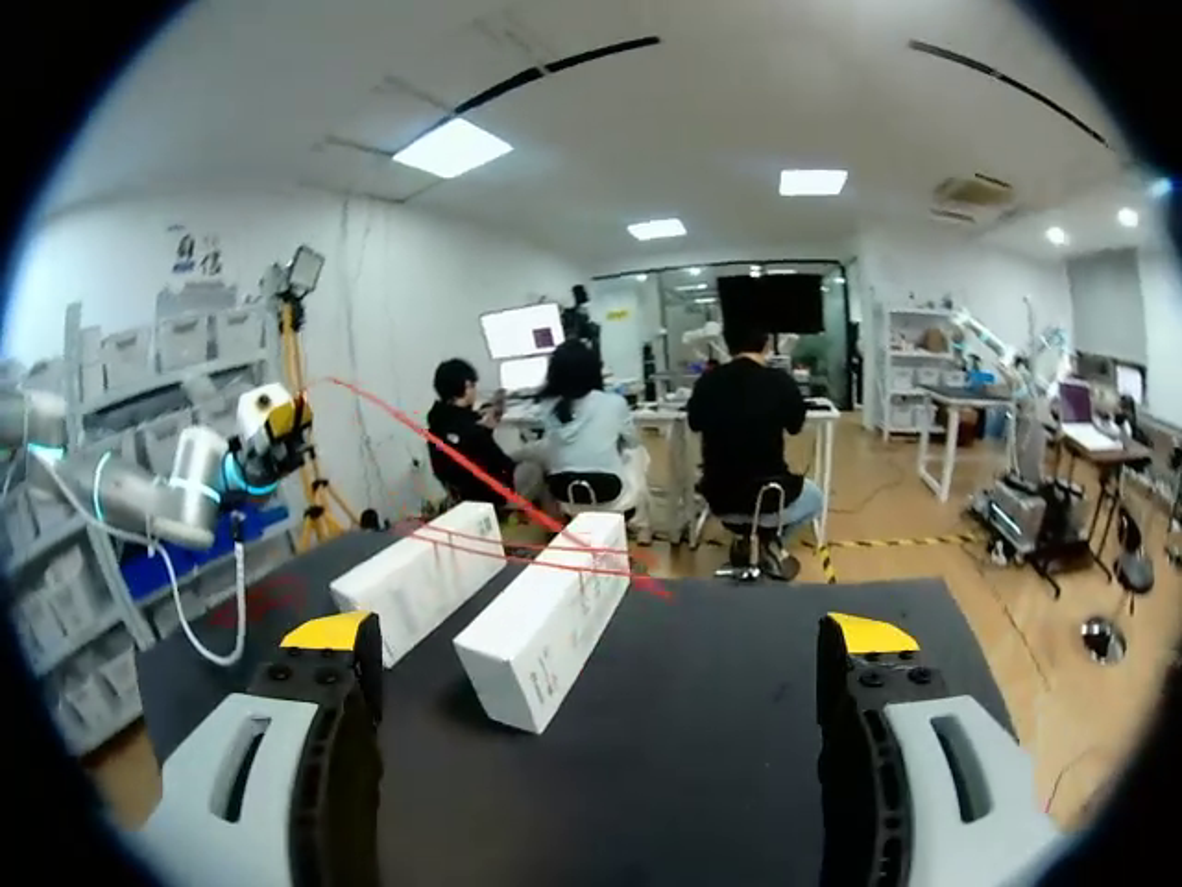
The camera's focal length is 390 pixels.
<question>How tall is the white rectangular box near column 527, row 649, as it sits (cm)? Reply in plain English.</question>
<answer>I'd say 11.3 centimeters.</answer>
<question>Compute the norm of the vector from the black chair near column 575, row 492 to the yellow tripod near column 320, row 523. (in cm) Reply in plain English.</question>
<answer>134.9 centimeters or so.</answer>
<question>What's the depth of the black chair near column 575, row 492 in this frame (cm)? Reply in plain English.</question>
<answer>Maybe 154.2 centimeters.</answer>
